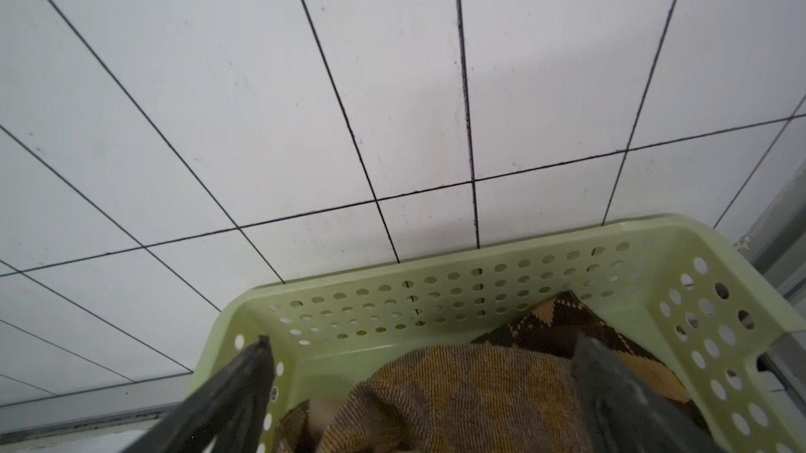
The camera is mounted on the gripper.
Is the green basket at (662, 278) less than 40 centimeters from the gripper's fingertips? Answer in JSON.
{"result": true}
